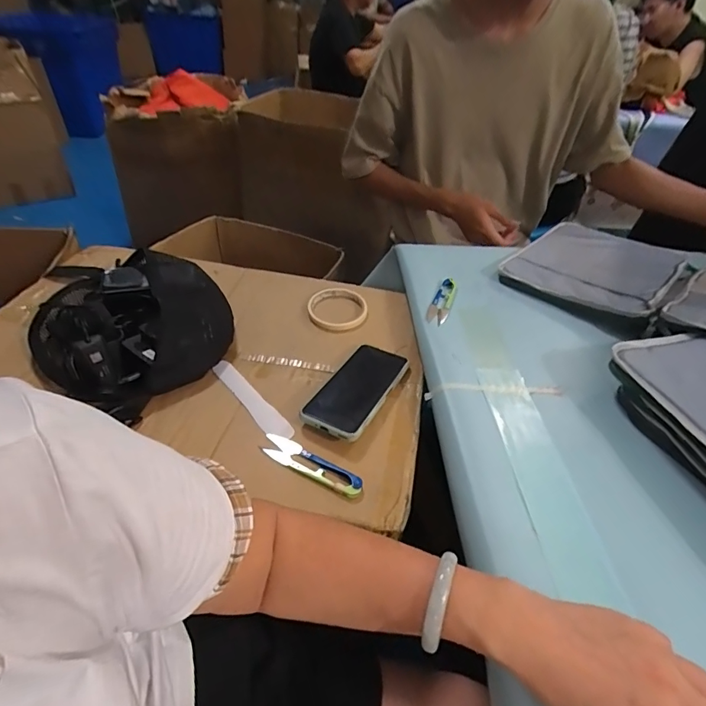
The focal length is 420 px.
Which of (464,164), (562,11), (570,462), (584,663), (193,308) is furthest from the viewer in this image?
(464,164)

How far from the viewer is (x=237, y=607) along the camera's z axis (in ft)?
1.10

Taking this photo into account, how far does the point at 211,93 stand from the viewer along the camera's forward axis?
1.46m

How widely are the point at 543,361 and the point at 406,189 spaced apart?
0.53m

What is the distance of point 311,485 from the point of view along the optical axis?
43.2cm

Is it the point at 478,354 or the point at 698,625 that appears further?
the point at 478,354

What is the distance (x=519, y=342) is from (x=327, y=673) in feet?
1.45

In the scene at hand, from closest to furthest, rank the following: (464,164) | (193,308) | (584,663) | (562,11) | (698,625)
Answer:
(584,663) < (698,625) < (193,308) < (562,11) < (464,164)

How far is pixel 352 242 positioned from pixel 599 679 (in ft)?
5.20

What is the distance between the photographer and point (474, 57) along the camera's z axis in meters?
0.76

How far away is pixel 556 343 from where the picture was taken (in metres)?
0.58

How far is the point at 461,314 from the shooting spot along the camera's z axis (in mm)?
609

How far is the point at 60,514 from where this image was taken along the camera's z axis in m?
0.17

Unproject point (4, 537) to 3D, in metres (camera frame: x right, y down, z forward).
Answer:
(-0.126, 0.066, 0.153)

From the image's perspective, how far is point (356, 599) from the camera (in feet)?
1.00

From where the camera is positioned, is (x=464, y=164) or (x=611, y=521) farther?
(x=464, y=164)

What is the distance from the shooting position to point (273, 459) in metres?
0.45

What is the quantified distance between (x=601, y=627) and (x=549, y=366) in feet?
1.06

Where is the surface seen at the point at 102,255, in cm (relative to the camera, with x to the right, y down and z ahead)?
(-39.7, -15.4, 67.2)

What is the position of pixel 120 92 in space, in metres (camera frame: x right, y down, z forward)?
(-0.684, -0.765, 1.247)

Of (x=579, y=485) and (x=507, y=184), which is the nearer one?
(x=579, y=485)

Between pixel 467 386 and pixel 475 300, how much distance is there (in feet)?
0.63

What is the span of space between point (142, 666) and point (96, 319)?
36.8cm
